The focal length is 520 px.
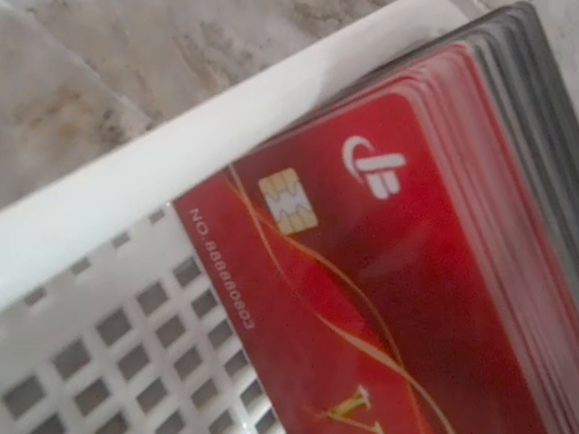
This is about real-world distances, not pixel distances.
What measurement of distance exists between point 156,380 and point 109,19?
0.068m

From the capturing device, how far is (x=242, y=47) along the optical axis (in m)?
0.125

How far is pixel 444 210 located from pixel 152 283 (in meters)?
0.057

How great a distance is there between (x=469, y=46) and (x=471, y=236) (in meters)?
0.027

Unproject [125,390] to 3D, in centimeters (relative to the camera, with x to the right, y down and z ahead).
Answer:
(-3.1, 3.0, 9.5)

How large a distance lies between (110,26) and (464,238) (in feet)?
0.255

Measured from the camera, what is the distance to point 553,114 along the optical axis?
0.304 ft

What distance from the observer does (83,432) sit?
0.089 metres

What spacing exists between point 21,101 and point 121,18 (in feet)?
0.091

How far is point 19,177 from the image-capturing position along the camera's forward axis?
89 mm

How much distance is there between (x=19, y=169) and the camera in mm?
89

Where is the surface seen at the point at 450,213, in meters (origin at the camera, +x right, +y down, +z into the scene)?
(0.021, -0.001, 0.072)

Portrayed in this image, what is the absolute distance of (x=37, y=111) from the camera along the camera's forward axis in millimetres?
92

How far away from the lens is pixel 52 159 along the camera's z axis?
3.66 inches

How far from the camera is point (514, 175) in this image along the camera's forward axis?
82 mm

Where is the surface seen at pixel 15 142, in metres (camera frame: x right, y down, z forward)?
(-0.050, -0.013, 0.089)

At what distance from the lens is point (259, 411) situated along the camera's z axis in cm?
11.3
